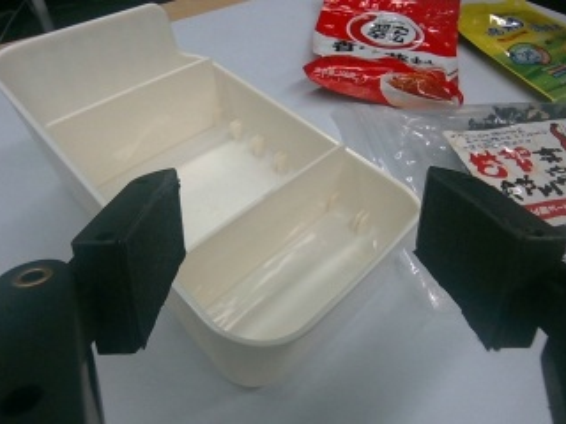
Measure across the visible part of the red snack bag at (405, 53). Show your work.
Physical span ≈ 15.4 cm
Opposite edges: (317, 53), (455, 53)
Apparent span = 455 − 317 = 138 px
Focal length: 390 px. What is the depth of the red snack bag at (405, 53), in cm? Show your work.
Depth = focal length × physical span ÷ apparent span = 390 × 15.4 ÷ 138 = 43.5 cm
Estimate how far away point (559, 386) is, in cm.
6.5
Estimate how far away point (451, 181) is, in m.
0.10
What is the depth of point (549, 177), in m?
0.27
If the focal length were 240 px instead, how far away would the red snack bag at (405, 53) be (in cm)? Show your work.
Depth = focal length × physical span ÷ apparent span = 240 × 15.4 ÷ 138 = 26.8 cm
